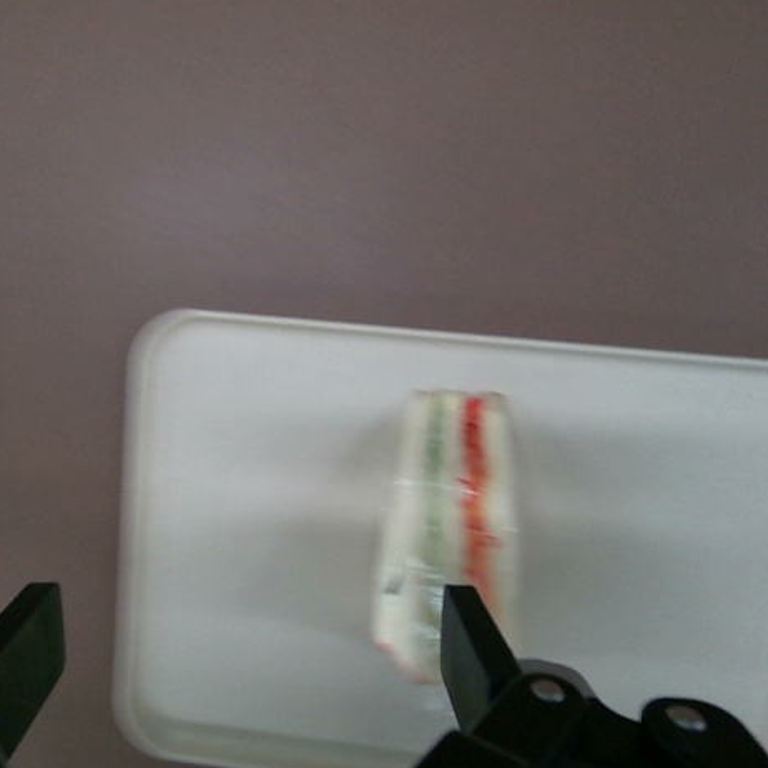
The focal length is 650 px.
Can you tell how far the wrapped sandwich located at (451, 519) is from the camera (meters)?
0.330

